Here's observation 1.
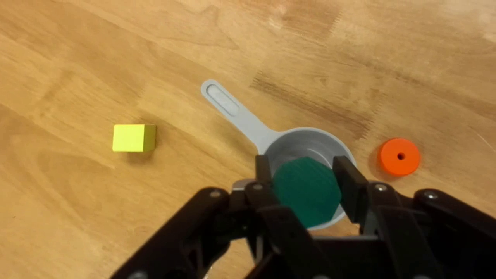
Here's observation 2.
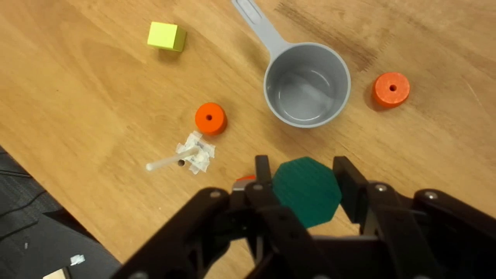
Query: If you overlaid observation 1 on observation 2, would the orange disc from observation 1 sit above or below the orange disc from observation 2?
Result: below
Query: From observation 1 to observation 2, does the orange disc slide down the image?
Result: no
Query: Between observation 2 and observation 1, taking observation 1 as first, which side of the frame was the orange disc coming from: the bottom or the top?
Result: the bottom
